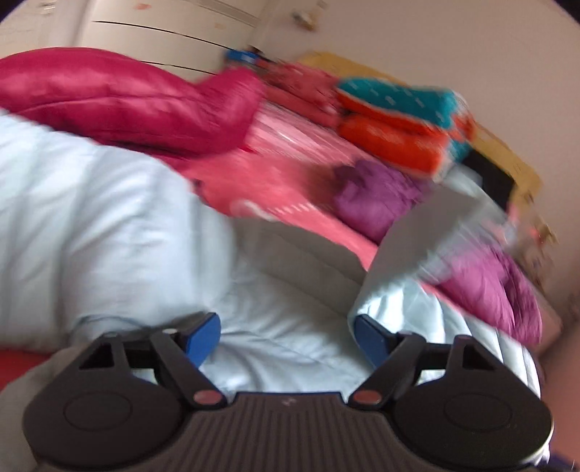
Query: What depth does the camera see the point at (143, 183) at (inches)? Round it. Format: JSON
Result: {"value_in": 6}
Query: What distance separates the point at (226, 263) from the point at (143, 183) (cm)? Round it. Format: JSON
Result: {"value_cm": 8}
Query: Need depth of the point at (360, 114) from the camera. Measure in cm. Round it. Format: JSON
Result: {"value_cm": 119}
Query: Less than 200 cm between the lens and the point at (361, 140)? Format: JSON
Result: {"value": true}
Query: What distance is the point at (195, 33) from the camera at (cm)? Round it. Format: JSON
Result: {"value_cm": 158}
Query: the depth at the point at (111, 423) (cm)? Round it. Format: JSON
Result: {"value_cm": 4}
